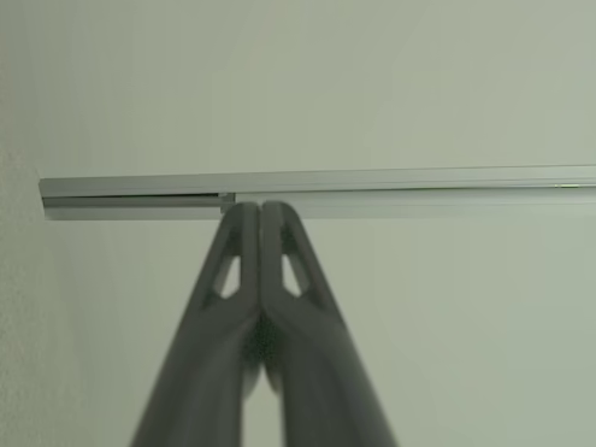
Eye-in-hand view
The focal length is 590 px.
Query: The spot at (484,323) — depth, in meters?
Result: 0.878
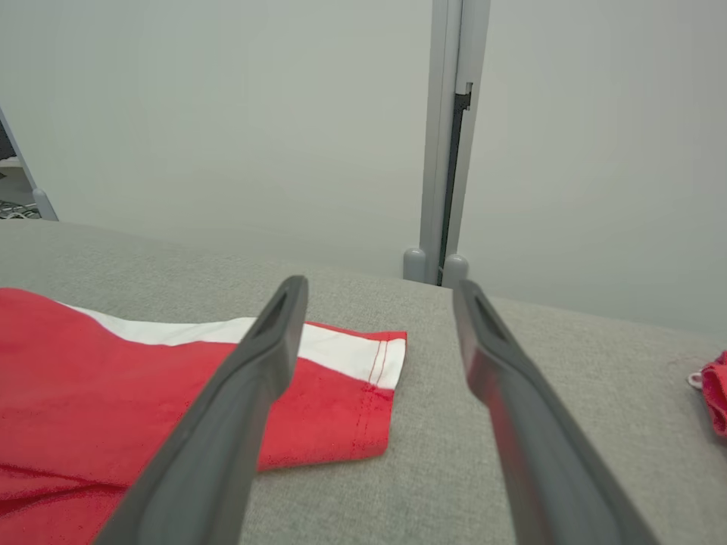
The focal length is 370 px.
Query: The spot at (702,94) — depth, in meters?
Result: 0.392
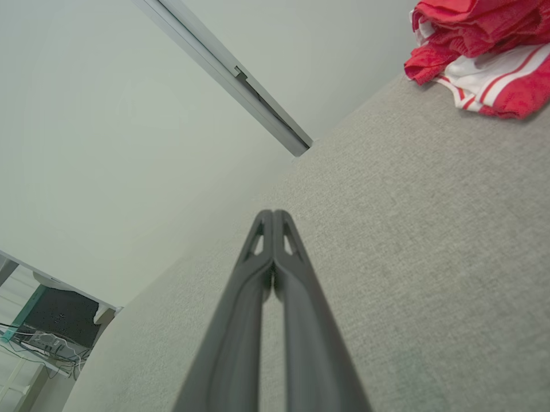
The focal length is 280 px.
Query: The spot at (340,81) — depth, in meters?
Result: 0.643
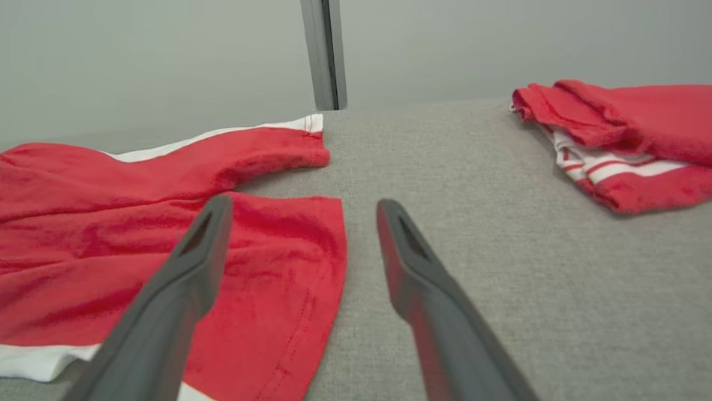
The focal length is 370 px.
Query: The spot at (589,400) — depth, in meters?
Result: 0.162
